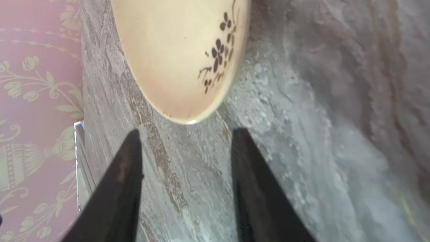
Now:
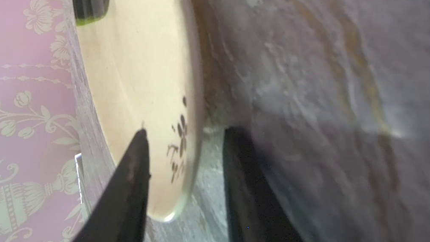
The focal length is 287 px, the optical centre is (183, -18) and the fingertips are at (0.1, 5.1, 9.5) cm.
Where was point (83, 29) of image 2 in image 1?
out of view
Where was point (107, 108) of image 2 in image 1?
[133, 52]
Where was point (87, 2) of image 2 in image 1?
out of view
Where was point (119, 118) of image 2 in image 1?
[146, 59]
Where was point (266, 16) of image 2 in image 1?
out of view
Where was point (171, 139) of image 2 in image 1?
[203, 63]
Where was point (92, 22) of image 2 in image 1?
out of view
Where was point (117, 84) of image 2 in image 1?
[146, 30]
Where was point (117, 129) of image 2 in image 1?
[145, 67]
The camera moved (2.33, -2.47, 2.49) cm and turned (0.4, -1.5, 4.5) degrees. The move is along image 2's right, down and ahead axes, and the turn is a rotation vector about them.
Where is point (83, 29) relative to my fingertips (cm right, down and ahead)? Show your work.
Same point in image 1: out of view, so can't triangulate
Depth by eye: about 20.2 cm
Right of the camera: about -7.0 cm
Down from the camera: about 3.1 cm
Offset = (right, down, depth) - fingertips = (-7.0, 3.1, 20.2) - (0.1, 5.1, 9.5) = (-7.1, -2.0, 10.7) cm
Would the fingertips close on that exact spot? no
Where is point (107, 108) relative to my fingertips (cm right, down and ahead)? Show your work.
Same point in image 1: (133, 52)
Lens distortion: small
Without the rotation = (133, 52) rotated by (-0.4, 1.5, -4.5) degrees = (146, 57)
Shift in y = 57 - 108 = -51 px
Pixels from centre = 57 - (-18) = 75 px
Depth = (focal length * move down - pixels from centre * move ahead) / shift = (287 * (-2.47) - 75 * 2.49) / (-51) = (-708.89 - 186.75) / (-51) = -895.64 / (-51) = 17.6 cm
Right of the camera: about -4.7 cm
Down from the camera: about 7.2 cm
Offset = (right, down, depth) - fingertips = (-4.7, 7.2, 17.6) - (0.1, 5.1, 9.5) = (-4.8, 2.1, 8.1) cm
Would the fingertips close on that exact spot? no
